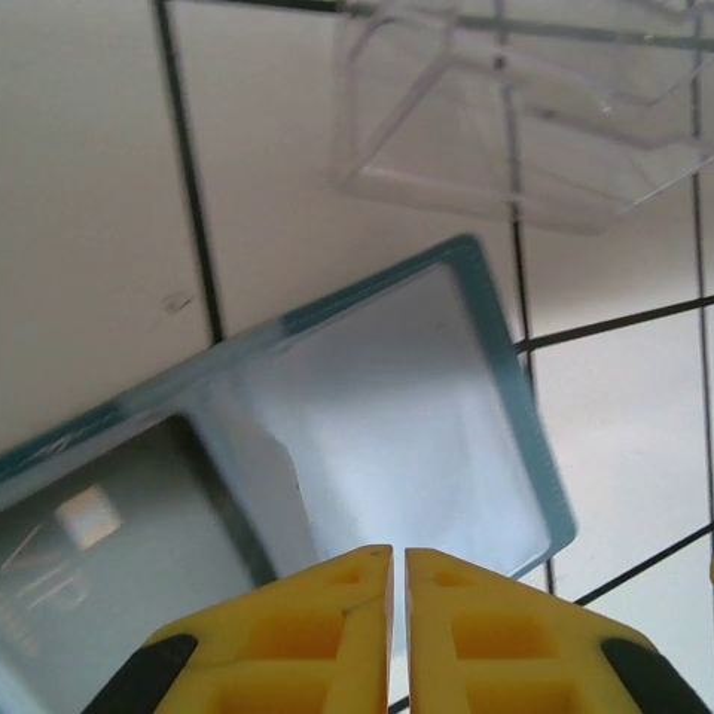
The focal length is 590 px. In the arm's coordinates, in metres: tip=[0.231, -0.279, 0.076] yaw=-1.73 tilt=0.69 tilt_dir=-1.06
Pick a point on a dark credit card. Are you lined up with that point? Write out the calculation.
Dark credit card: pixel (81, 549)
Spot straight below the gripper: (259, 485)
Gap right in the image ~ -0.040 m
Gap up in the image ~ -0.009 m
Image right, in the arm's axes = (cos(yaw), sin(yaw)) = (cos(-1.73), sin(-1.73)) = (-0.159, -0.987)
Image up, in the arm's axes = (-sin(yaw), cos(yaw)) = (0.987, -0.159)
Move = gap right * image right + gap up * image up = -0.040 * (-0.159, -0.987) + (-0.009) * (0.987, -0.159) = (-0.003, 0.041) m
Goal = tip + move = (0.231, -0.279) + (-0.003, 0.041) = (0.228, -0.238) m
Distance to move = sqrt((-0.003)**2 + 0.041**2) = 0.041 m
Lined up (within 0.02 m)? 0.041 >= 0.02, so no
